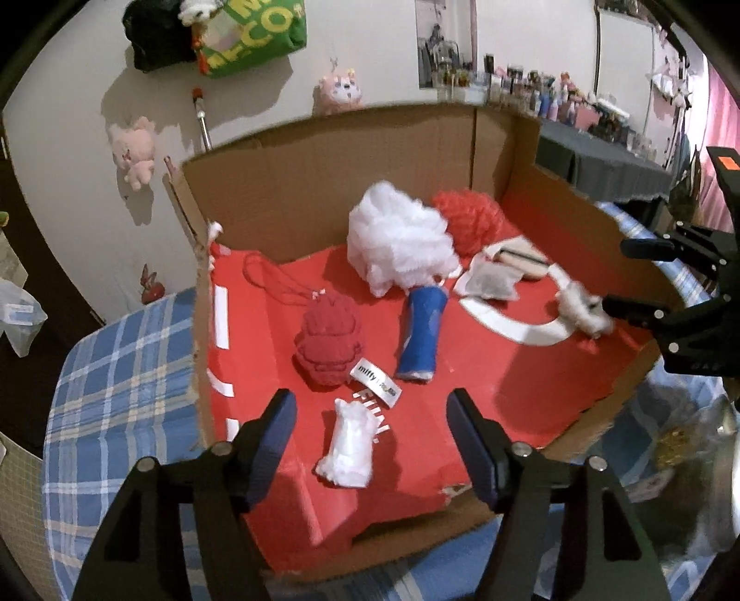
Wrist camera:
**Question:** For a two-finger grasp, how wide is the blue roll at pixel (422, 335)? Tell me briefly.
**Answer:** Close to 2.2 centimetres.

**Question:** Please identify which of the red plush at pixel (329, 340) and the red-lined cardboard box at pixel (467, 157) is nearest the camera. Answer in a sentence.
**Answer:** The red plush is closer.

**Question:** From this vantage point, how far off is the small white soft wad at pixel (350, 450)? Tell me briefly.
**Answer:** 14.0 centimetres.

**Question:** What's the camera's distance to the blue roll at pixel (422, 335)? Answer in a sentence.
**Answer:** It's roughly 19.1 centimetres from the lens.

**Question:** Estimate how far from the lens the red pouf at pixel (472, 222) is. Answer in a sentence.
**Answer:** I'd estimate 23.7 centimetres.

